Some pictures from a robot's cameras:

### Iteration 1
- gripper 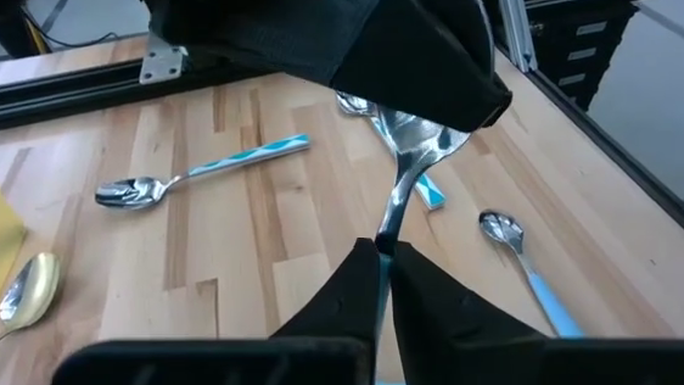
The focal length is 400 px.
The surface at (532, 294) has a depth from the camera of 279 mm.

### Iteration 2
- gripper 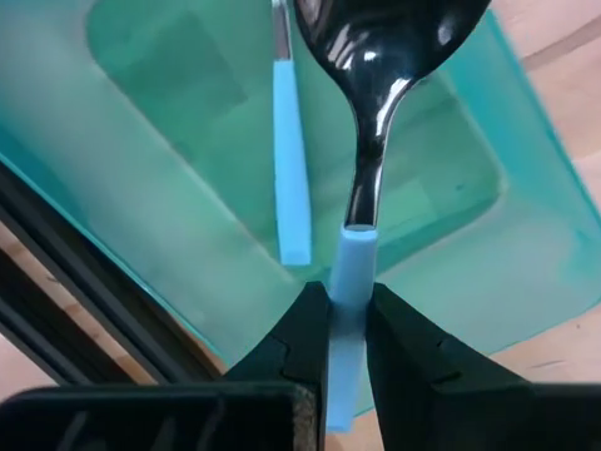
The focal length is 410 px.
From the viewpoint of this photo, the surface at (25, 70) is 169 mm away.
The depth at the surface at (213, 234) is 197 mm.
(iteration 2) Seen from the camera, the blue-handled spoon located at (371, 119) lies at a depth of 83 mm.

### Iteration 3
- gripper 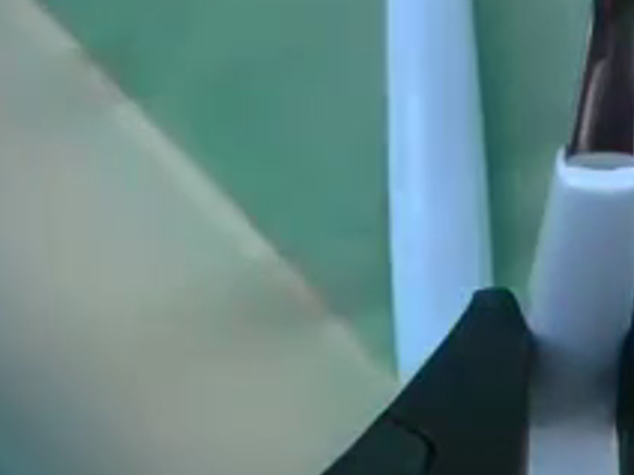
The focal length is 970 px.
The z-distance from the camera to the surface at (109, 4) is 142 mm.
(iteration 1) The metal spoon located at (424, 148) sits 105 mm from the camera.

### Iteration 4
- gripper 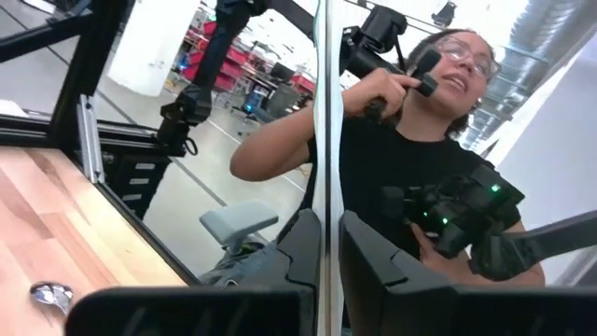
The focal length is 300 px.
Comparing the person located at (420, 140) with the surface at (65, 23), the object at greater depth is the person located at (420, 140).
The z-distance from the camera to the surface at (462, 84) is 564 mm.
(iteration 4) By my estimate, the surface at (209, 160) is 3255 mm from the camera.

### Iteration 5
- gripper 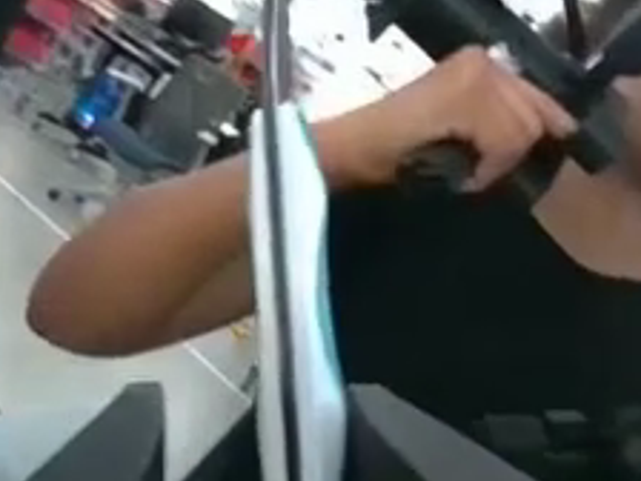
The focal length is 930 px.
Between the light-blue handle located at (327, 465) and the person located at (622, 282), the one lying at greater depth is the person.
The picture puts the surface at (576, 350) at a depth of 623 mm.
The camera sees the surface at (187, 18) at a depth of 4589 mm.
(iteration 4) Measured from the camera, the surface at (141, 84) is 3403 mm away.
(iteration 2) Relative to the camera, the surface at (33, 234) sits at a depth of 187 mm.
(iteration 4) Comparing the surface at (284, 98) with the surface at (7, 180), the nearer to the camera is the surface at (7, 180).
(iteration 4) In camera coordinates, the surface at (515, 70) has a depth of 3197 mm.
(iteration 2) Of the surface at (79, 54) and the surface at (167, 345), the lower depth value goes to the surface at (79, 54).
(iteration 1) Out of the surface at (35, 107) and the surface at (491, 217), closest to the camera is the surface at (491, 217).
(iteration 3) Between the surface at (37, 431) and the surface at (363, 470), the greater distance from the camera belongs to the surface at (37, 431).
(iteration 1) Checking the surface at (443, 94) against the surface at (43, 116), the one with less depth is the surface at (443, 94).
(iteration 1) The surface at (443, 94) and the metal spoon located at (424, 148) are 19 mm apart.
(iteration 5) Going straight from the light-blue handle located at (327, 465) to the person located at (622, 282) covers 580 mm.
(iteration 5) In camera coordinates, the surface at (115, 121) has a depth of 4672 mm.
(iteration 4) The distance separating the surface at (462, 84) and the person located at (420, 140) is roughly 127 mm.
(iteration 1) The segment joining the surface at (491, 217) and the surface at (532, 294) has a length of 68 mm.
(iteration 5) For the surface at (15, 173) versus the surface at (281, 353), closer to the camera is the surface at (281, 353).
